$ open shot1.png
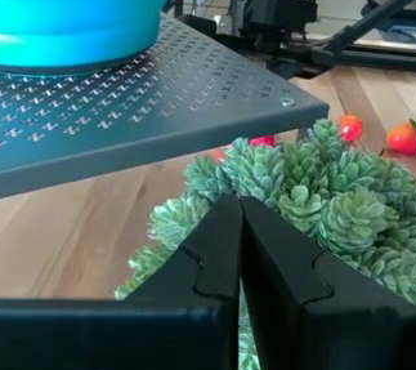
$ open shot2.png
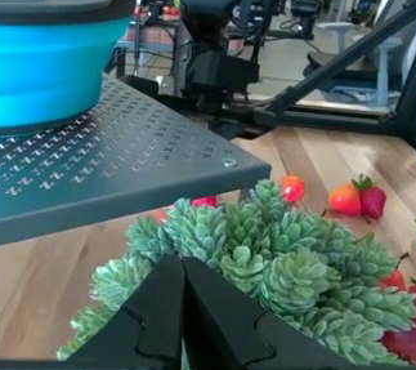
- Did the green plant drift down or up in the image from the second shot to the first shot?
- Up.
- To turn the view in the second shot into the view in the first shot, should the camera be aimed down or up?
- Down.
